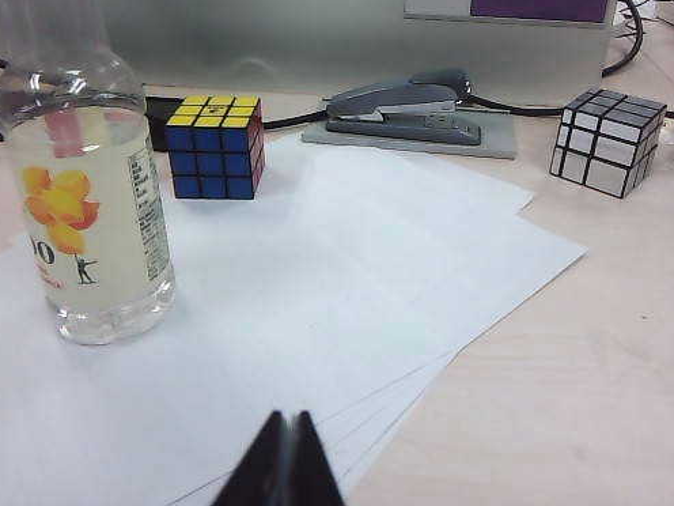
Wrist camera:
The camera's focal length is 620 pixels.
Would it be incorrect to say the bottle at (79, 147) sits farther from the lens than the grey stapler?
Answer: Yes.
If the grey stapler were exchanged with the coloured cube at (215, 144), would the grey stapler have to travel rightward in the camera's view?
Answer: No.
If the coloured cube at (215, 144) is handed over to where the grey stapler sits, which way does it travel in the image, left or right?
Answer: Right.
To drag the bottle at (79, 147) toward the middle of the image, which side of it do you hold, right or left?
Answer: Right.
